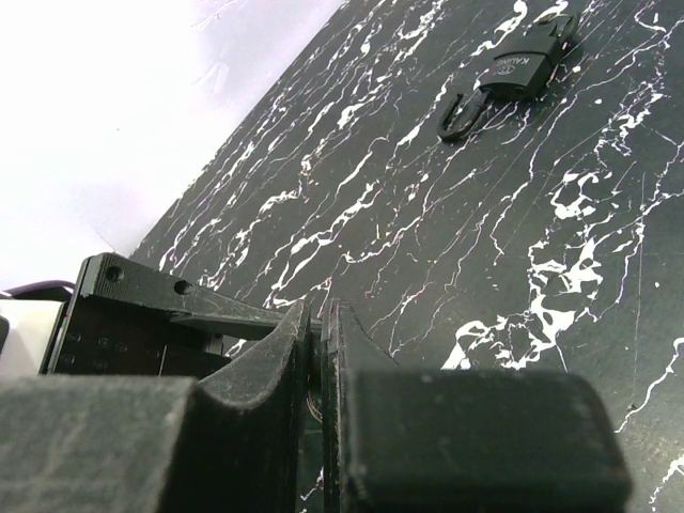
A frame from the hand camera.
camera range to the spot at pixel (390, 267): 35.6 cm
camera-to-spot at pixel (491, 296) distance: 28.9 cm
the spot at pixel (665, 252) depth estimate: 24.2 cm
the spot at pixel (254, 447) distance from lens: 5.3 cm
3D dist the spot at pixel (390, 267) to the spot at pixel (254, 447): 30.7 cm
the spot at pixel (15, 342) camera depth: 18.7 cm
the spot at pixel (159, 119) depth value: 66.6 cm
